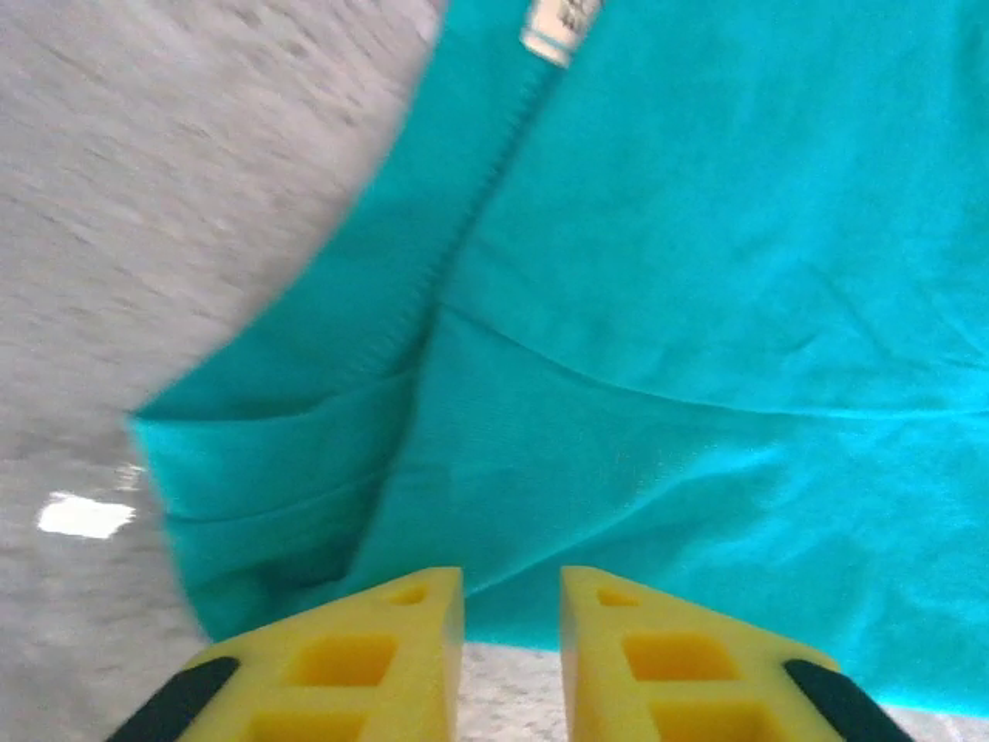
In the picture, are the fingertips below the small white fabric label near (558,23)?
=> Yes
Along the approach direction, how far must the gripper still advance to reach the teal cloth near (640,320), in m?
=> ~0.044 m
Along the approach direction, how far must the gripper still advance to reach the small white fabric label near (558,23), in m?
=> ~0.052 m
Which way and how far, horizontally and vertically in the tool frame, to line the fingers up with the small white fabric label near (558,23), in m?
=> 0.008 m right; 0.081 m up
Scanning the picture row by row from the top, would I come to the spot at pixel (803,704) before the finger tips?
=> No
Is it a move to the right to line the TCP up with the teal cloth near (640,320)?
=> Yes
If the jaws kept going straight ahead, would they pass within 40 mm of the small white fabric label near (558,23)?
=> No
